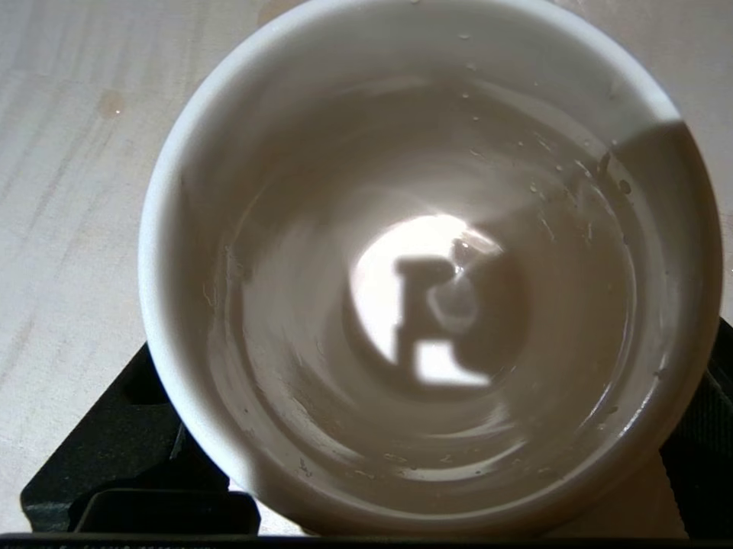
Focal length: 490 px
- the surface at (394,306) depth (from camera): 13.3 cm
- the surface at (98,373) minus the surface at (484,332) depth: 5.6 cm
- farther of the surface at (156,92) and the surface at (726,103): The surface at (156,92)
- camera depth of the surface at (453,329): 13.1 cm
